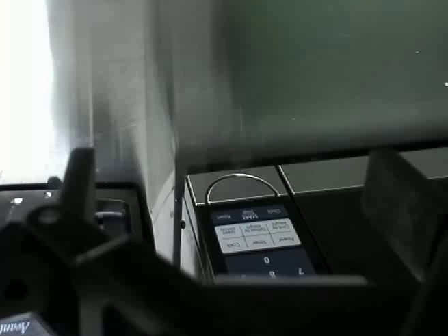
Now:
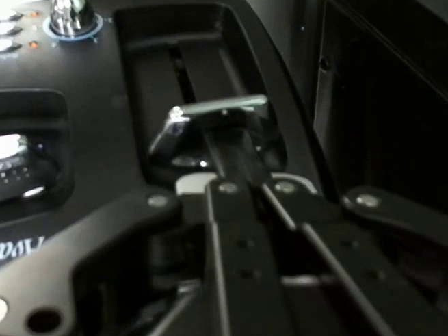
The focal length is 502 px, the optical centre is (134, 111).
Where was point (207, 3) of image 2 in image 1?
[117, 200]
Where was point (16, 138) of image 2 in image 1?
hidden
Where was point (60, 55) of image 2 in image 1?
hidden
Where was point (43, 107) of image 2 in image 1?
hidden
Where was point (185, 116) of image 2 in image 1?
hidden
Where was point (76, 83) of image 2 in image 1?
hidden
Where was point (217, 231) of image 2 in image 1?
on the gripper
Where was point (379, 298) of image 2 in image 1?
on the gripper
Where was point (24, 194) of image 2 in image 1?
hidden
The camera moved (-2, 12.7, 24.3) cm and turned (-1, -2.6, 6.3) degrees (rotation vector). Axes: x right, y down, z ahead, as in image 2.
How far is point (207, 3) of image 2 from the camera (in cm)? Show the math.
Same point in image 1: (117, 200)
Lens distortion: small
Corrected for the turn = (117, 200) rotated by (1, 2.6, -6.3) degrees = (149, 191)
Shift in y = 191 - 3 = 188 px
Pixels from centre = 191 - 111 = 80 px
Depth = (focal length · move down - pixels from centre · move ahead) / shift = (502 · 12.7 - 80 · 24.3) / 188 = (6375.4 - 1944) / 188 = 4431.4 / 188 = 23.6 cm
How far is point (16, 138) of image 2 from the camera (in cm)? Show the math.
Same point in image 1: hidden, so can't triangulate
Estimated depth ≈ 15.8 cm
